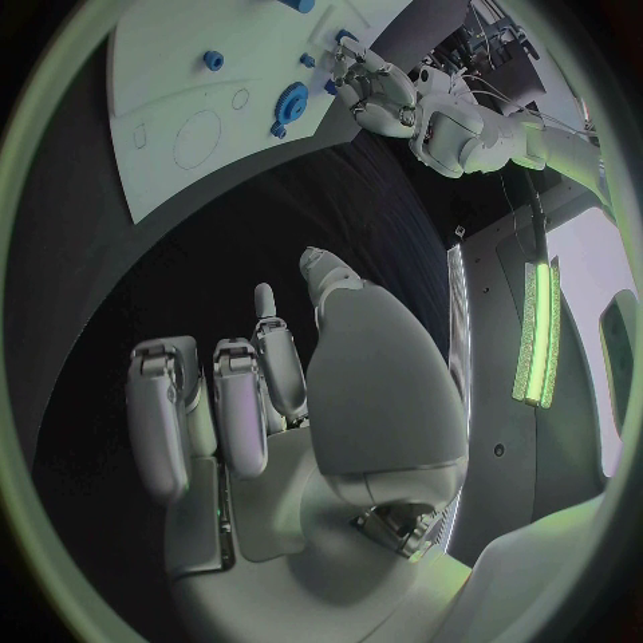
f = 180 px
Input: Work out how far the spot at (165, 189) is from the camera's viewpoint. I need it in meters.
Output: 0.149 meters, roughly.
